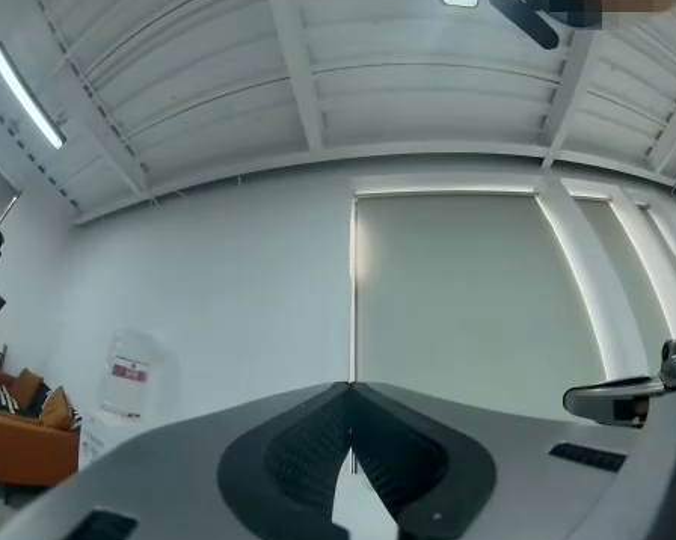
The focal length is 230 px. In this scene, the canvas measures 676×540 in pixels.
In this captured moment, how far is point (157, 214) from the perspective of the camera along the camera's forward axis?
1.78 metres

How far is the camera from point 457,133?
1.34 metres

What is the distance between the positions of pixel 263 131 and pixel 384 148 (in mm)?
882

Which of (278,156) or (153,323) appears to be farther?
(278,156)

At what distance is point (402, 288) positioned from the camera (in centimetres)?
116.6

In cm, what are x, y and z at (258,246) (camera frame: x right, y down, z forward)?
(-47.7, -14.0, 133.7)

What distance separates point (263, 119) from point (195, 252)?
102.9cm

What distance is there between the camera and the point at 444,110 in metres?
1.24

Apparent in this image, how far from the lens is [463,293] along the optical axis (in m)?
1.08

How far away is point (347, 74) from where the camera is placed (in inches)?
44.38

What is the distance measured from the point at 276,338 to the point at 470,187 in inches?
61.08

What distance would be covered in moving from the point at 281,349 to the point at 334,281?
0.41 metres

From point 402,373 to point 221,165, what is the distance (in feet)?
6.15

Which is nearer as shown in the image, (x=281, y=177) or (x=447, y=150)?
(x=447, y=150)

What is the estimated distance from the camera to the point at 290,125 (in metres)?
1.45

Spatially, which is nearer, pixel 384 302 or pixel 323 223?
pixel 384 302

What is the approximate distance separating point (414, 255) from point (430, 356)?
1.859 feet

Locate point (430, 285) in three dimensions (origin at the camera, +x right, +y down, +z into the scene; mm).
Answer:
(491, 85, 1143)

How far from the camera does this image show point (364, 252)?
1322 millimetres

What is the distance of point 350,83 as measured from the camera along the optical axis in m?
1.18

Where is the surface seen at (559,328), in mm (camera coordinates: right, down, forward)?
(1166, 312, 875)
